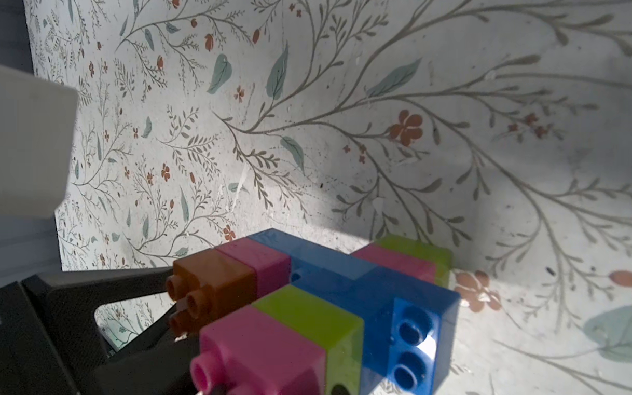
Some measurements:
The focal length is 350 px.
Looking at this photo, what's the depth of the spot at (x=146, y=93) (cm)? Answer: ~32.7 centimetres
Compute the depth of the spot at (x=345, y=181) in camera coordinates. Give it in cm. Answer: ~19.9 centimetres
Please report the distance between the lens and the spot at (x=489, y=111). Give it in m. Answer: ~0.150 metres
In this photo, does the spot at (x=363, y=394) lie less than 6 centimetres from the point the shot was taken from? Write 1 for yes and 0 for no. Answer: 0
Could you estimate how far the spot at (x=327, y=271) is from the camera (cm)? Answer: ~13.6 centimetres
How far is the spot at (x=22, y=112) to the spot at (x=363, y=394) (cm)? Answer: ~11.7 centimetres
